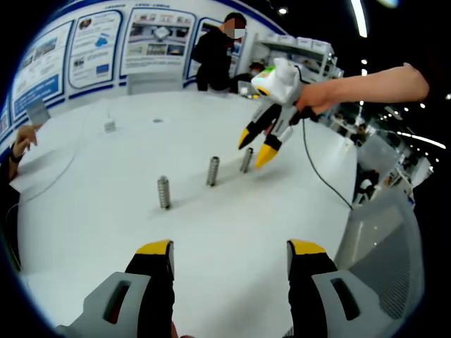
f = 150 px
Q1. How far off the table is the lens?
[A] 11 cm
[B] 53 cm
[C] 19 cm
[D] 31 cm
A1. C

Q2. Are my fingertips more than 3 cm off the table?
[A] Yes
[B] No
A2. A

